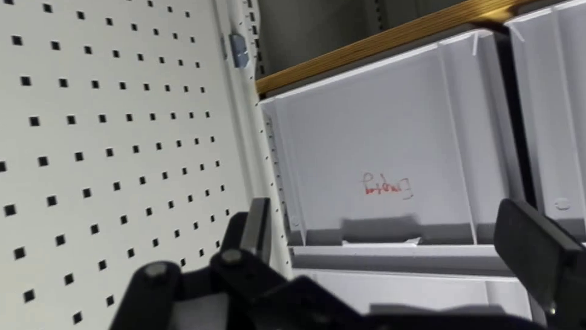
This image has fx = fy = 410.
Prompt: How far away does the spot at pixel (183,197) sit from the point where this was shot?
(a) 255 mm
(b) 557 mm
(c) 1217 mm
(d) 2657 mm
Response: (b)

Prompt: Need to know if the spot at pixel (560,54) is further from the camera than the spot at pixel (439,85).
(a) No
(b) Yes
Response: (a)

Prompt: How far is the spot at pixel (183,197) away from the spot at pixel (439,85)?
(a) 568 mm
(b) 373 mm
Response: (b)

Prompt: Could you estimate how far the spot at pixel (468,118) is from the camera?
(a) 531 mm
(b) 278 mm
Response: (a)

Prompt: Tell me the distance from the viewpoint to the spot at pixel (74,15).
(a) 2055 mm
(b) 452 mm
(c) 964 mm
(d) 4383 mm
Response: (b)

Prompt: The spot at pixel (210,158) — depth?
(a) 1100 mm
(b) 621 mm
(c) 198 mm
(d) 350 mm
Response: (b)

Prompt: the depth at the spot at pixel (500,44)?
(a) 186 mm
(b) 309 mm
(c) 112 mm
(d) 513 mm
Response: (d)

